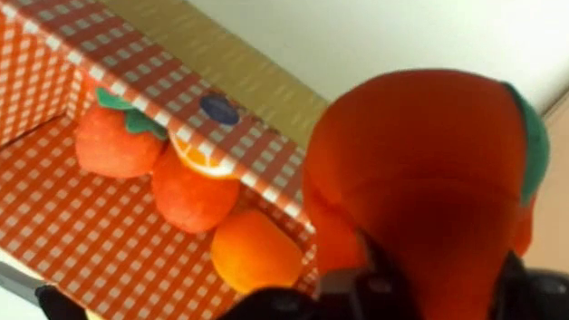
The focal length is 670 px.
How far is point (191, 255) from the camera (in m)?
0.427
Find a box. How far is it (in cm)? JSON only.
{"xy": [54, 23], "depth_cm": 27.3}
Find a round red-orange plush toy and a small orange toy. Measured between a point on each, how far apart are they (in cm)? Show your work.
Round red-orange plush toy: pixel (119, 154), depth ≈ 37.5 cm
Small orange toy: pixel (255, 256), depth ≈ 38.7 cm
Gap in the image plane ≈ 9.6 cm
Depth gap = 38.7 - 37.5 = 1.2 cm
Distance = sqrt(gap in the image plane^2 + depth gap^2) = sqrt(9.6^2 + 1.2^2) = 9.7 cm
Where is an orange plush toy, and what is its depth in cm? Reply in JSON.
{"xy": [425, 168], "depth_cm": 13.9}
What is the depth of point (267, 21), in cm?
34.3
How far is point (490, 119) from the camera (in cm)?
14.1
